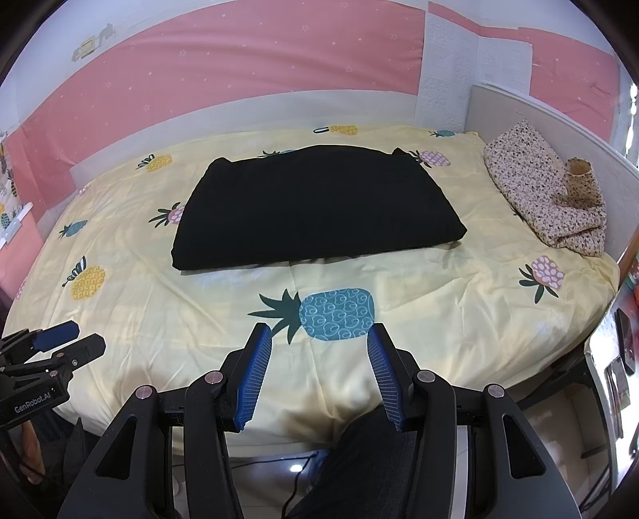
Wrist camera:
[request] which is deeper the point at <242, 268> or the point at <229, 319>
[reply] point at <242, 268>
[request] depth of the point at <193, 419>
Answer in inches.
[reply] 2.1
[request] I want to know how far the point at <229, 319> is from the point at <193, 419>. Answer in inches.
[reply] 11.0
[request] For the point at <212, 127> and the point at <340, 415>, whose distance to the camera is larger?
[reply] point at <212, 127>
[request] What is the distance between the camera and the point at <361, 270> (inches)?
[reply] 15.0
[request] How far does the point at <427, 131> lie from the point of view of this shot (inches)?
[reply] 34.6
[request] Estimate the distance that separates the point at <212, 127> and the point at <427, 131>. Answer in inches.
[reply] 35.3
